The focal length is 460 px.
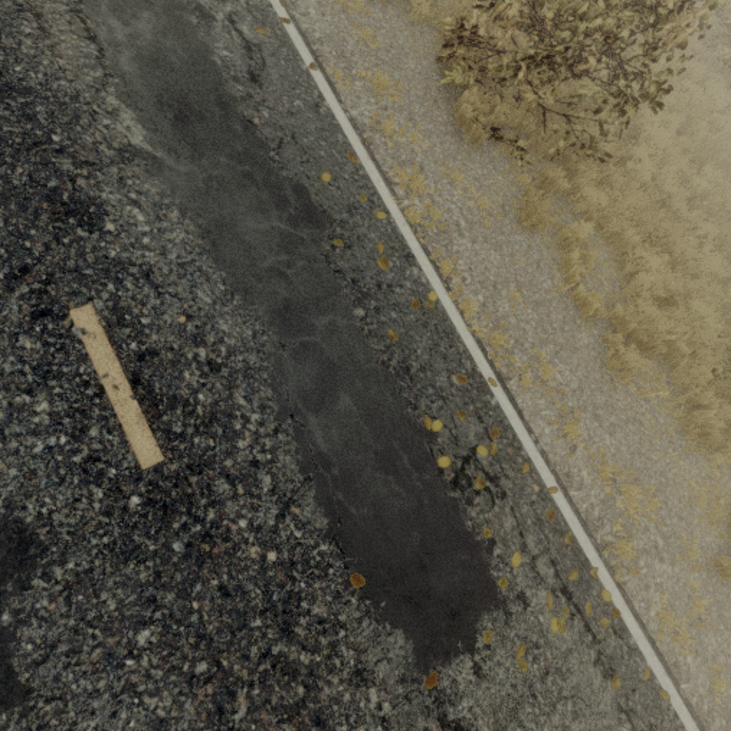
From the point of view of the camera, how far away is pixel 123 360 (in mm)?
4055

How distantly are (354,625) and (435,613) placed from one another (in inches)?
31.9

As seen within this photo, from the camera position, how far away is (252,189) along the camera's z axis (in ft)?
16.4

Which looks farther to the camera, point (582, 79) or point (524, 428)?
point (582, 79)

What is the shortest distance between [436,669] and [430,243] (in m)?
4.67

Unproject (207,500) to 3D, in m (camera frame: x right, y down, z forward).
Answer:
(-1.32, 1.12, 4.02)

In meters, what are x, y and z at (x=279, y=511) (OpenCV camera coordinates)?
(-0.75, 1.28, 4.21)

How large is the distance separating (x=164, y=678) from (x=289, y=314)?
3.13m

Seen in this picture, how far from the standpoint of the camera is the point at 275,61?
5676 mm

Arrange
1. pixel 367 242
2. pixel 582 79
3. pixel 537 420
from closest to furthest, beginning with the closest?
pixel 367 242 → pixel 537 420 → pixel 582 79

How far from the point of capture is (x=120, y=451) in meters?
3.88

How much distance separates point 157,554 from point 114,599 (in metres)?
0.38

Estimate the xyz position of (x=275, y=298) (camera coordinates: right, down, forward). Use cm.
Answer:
(-92, -71, 474)

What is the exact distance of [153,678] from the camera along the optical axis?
11.8 ft

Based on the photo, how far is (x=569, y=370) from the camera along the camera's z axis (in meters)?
6.33

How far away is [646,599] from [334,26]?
8809 mm

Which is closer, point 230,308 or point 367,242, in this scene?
point 230,308

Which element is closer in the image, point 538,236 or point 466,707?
point 466,707

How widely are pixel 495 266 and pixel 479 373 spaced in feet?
5.75

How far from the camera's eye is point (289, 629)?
13.1 ft

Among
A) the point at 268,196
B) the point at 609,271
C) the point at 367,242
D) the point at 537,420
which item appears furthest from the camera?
the point at 609,271

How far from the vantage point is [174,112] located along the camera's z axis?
488 centimetres

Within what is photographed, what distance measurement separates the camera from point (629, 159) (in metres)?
8.53
